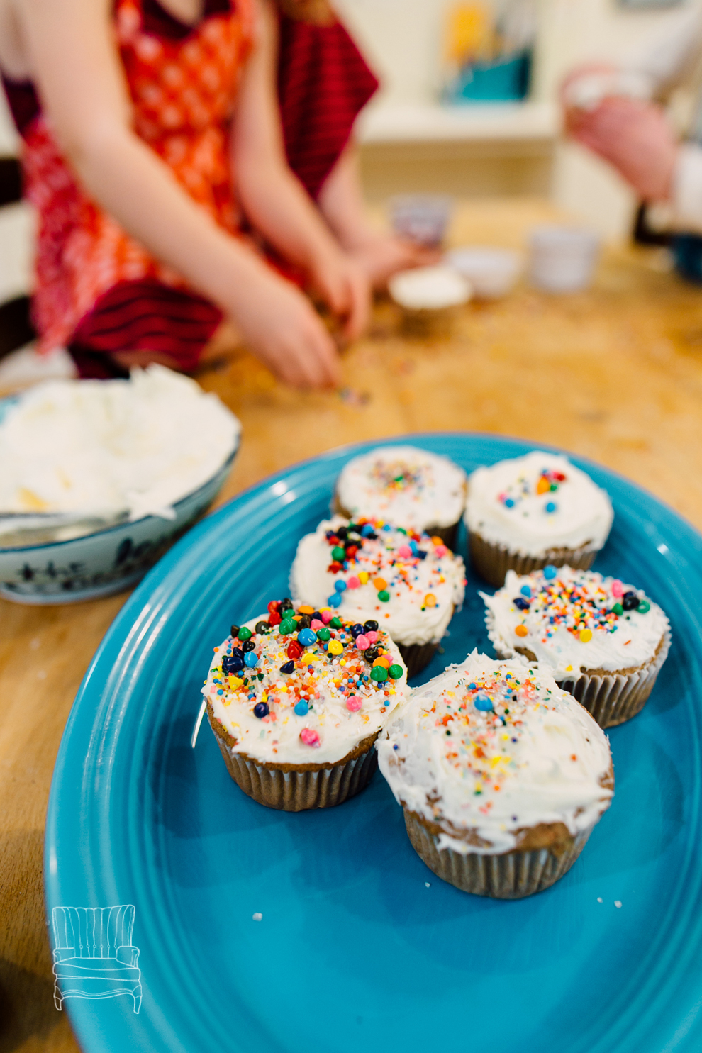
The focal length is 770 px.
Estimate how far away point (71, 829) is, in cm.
24.4
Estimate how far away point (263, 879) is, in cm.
26.1
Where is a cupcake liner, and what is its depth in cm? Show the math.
Location: (495, 868)
Opposite edges: (415, 851), (566, 872)
Apparent size = sqrt((566 - 415)**2 + (872 - 851)**2) = 152 px
Physical size ~ 5.1 cm
Depth = focal length * physical size / apparent size = 770 * 5.1 / 152 = 25.8 cm
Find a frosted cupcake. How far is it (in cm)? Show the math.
Location: (496, 775)
Opposite edges: (452, 666), (544, 887)
Apparent size = sqrt((544 - 452)**2 + (887 - 666)**2) = 239 px
Physical size ~ 8.0 cm
Depth = focal length * physical size / apparent size = 770 * 8.0 / 239 = 25.8 cm
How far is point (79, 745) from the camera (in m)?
0.26
